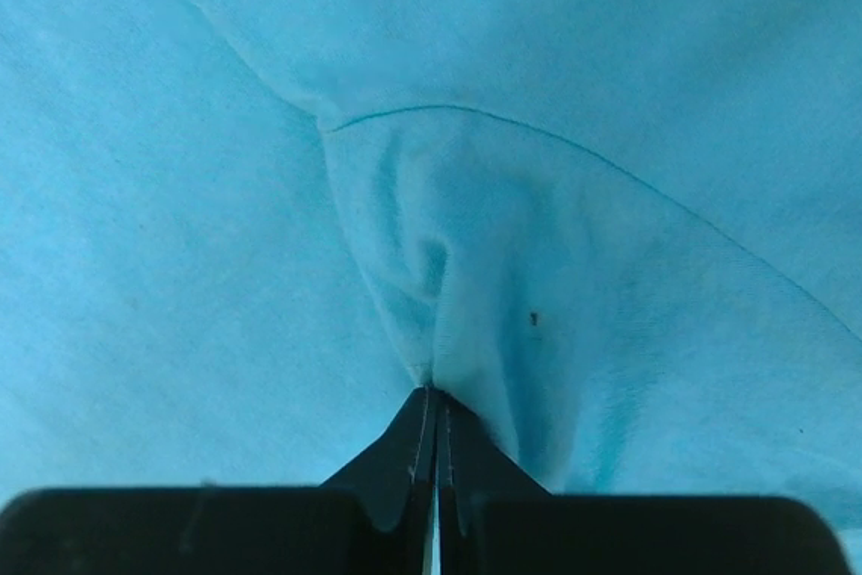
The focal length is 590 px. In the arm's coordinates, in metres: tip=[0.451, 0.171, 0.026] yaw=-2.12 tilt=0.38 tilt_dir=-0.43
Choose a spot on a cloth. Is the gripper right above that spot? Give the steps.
Cloth: at (614, 205)
Going straight down, the gripper lands at: (436, 390)
Offset right in the image ≈ 0.038 m
Offset up in the image ≈ 0.051 m
Image right, in the arm's axes = (cos(yaw), sin(yaw)) = (cos(-2.12), sin(-2.12)) = (-0.522, -0.853)
Image up, in the arm's axes = (-sin(yaw), cos(yaw)) = (0.853, -0.522)
Move = offset right * image right + offset up * image up = 0.038 * (-0.522, -0.853) + 0.051 * (0.853, -0.522) = (0.024, -0.059) m
Goal = tip + move = (0.451, 0.171) + (0.024, -0.059) = (0.475, 0.112) m
Distance to move = sqrt(0.024^2 + (-0.059)^2) = 0.064 m
Lined up (within 0.02 m)? 0.064 >= 0.02, so no
